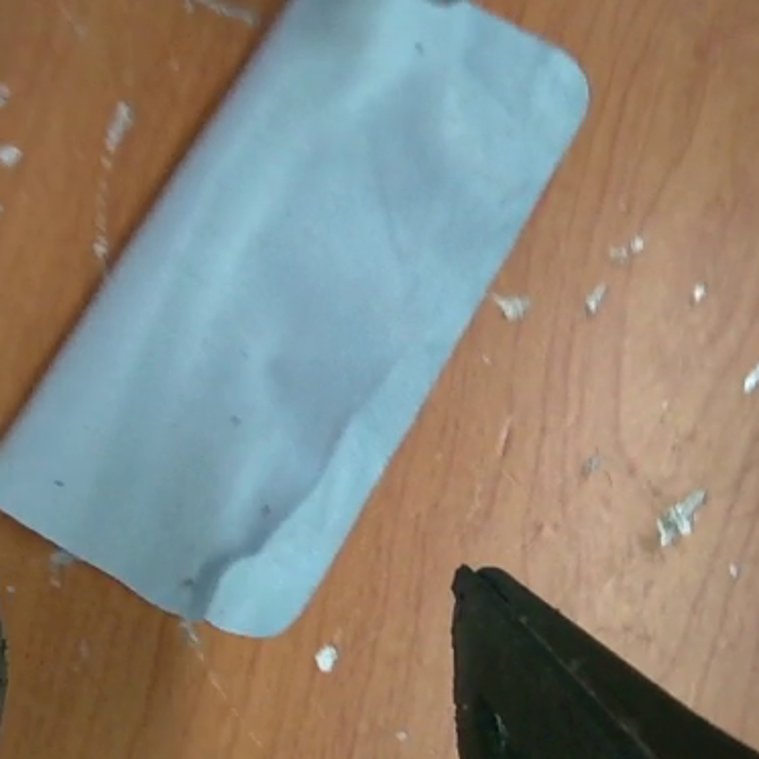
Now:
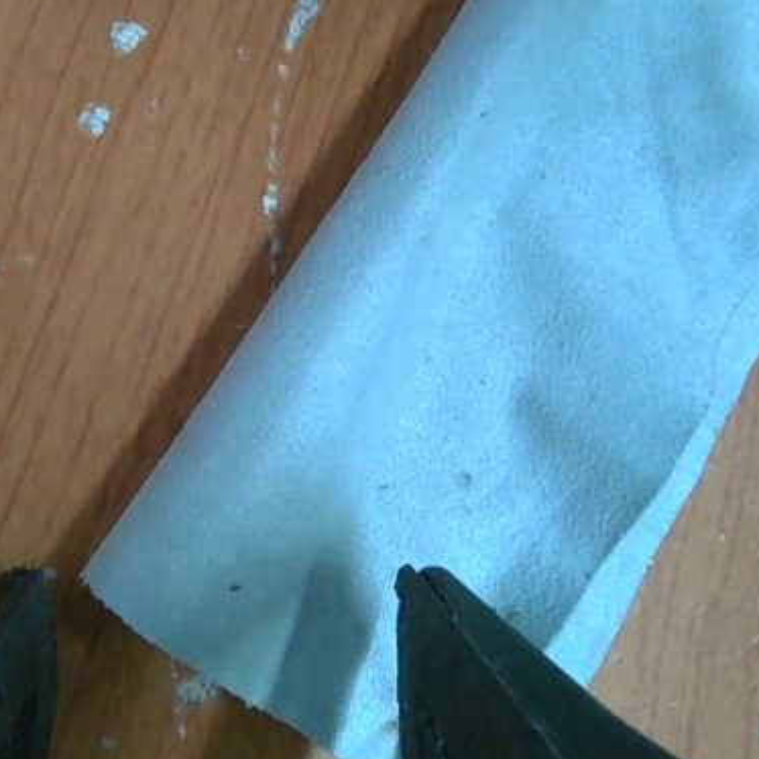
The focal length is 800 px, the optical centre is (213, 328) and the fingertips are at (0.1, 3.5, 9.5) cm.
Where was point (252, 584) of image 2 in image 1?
[71, 482]
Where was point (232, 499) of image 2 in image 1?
[61, 430]
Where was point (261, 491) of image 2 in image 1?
[79, 425]
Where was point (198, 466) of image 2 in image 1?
[41, 411]
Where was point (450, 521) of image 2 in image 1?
[224, 447]
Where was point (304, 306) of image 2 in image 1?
[107, 310]
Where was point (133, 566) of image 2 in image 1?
[2, 472]
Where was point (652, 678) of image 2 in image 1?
[386, 557]
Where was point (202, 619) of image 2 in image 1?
[43, 503]
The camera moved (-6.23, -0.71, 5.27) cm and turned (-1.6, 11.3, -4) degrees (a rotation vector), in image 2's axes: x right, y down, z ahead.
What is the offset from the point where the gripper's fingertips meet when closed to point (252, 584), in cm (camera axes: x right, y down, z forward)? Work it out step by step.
Same point in image 1: (71, 482)
Lens distortion: small
Corrected for the turn = (71, 482) rotated by (1.6, -11.3, 4) degrees = (-109, 451)
Parallax in x = -109 - 252 = -361 px
Pixels from centre = -109 - 213 = -322 px
Depth = (focal length · move right - pixels from centre · move ahead) / parallax = (800 · (-6.23) - (-322) · 5.27) / (-361) = (-4984 - (-1696.94)) / (-361) = -3287.06 / (-361) = 9.1 cm
Right of the camera = (x - centre x) · depth / focal length = (252 - 213) · 9.1 / 800 = 0.4 cm
Down from the camera = (y - centre y) · depth / focal length = (584 - 328) · 9.1 / 800 = 2.9 cm
From the fingertips = (right, down, depth) - fingertips = (0.4, 2.9, 9.1) - (0.1, 3.5, 9.5) = (0.3, -0.6, -0.4) cm
If I closed now, would that point be between the fingertips? yes
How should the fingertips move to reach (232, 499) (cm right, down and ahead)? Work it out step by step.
Same point in image 1: (61, 430)
Lens distortion: small
Corrected for the turn = (61, 430) rotated by (1.6, -11.3, 4) degrees = (-117, 396)
Parallax in x = -117 - 232 = -349 px
Pixels from centre = -117 - 213 = -330 px
Depth = (focal length · move right - pixels from centre · move ahead) / parallax = (800 · (-6.23) - (-330) · 5.27) / (-349) = (-4984 - (-1739.1)) / (-349) = -3244.9 / (-349) = 9.3 cm
Right of the camera = (x - centre x) · depth / focal length = (232 - 213) · 9.3 / 800 = 0.2 cm
Down from the camera = (y - centre y) · depth / focal length = (499 - 328) · 9.3 / 800 = 2.0 cm
From the fingertips = (right, down, depth) - fingertips = (0.2, 2.0, 9.3) - (0.1, 3.5, 9.5) = (0.1, -1.5, -0.2) cm
If I closed now, would that point be between the fingertips? maybe
